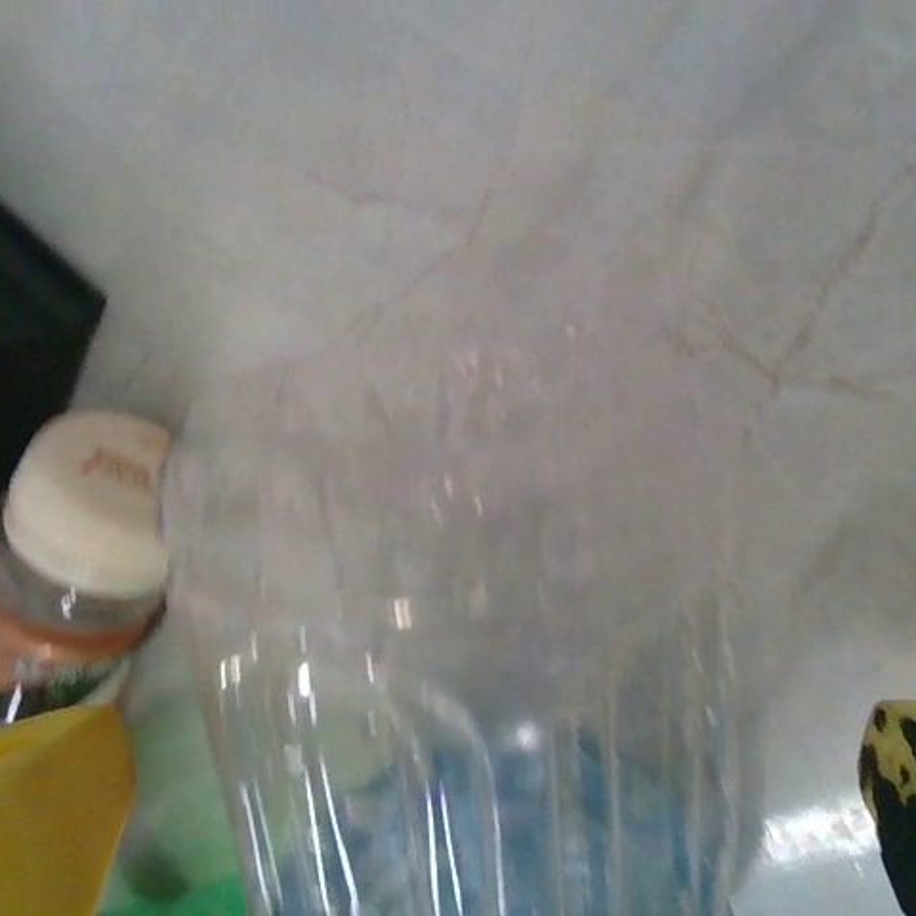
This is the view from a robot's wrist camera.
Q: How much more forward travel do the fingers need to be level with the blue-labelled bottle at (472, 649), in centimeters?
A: 3.4
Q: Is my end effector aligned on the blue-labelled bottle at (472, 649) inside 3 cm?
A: yes
